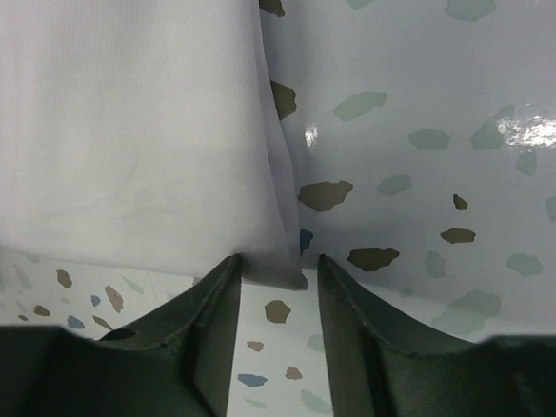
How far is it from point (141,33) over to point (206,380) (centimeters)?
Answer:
10.8
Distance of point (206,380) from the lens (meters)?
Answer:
0.081
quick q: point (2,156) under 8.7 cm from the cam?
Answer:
no
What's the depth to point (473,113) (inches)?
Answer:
4.2
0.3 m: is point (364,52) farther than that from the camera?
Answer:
no
